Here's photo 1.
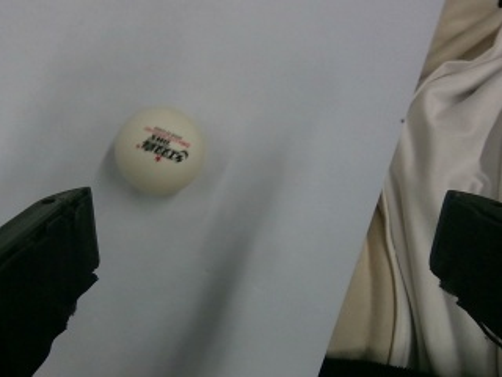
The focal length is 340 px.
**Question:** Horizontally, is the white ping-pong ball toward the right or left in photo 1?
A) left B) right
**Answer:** A

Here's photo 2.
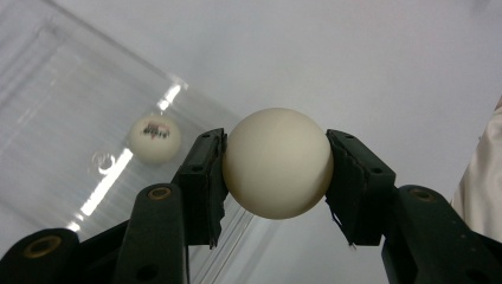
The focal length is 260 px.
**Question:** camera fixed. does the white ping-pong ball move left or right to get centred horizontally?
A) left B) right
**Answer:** B

